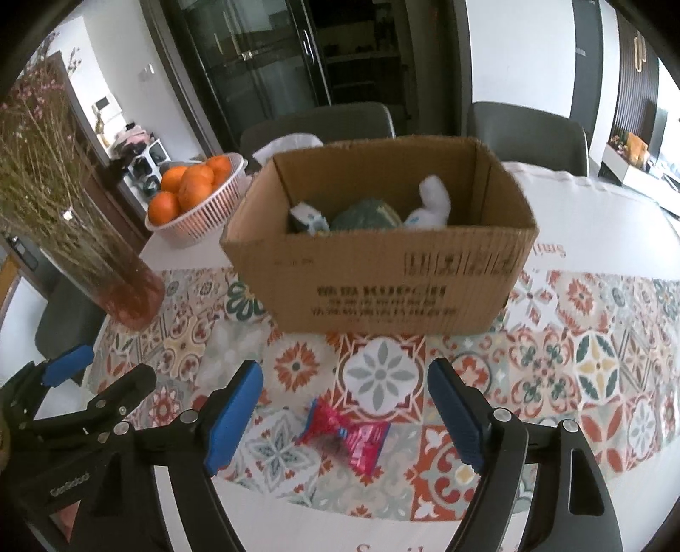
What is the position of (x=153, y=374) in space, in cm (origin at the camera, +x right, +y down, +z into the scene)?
(-11.5, 4.9, 12.1)

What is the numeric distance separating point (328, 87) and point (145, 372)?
1.483 meters

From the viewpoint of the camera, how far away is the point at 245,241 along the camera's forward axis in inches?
6.95

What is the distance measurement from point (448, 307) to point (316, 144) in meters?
0.318

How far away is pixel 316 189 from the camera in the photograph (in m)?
0.294

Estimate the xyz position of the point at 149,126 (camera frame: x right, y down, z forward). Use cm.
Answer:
(-130.5, -111.2, 111.7)

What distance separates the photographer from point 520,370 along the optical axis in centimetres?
22.4

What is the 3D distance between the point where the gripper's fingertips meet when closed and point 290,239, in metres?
0.089

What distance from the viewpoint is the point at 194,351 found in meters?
0.316

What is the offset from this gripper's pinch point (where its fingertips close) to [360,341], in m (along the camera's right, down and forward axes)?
(0.016, 0.017, 0.153)

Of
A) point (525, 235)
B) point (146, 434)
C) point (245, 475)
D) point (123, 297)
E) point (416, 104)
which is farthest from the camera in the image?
point (416, 104)

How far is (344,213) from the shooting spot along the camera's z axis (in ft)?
0.951

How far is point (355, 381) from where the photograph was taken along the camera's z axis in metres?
0.258

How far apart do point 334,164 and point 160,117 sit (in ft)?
5.661

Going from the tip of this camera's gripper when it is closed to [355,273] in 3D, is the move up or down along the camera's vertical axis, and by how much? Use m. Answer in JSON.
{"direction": "up", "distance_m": 0.050}

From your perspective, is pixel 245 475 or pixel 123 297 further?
pixel 123 297

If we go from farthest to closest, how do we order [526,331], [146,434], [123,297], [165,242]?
[165,242]
[123,297]
[526,331]
[146,434]

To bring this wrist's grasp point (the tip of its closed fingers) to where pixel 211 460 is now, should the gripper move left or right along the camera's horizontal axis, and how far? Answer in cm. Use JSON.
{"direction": "left", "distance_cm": 4.0}

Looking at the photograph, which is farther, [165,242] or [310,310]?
[165,242]

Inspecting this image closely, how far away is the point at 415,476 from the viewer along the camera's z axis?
0.631 feet

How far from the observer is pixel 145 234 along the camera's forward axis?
61.68 inches

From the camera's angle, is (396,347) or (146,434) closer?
(146,434)

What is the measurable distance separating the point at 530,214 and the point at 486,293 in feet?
0.244

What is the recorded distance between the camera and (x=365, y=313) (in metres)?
0.239

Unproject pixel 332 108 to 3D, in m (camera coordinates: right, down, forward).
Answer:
(-0.026, -0.400, 0.466)

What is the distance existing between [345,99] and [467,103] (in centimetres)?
70.4

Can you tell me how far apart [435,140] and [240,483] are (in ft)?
1.362
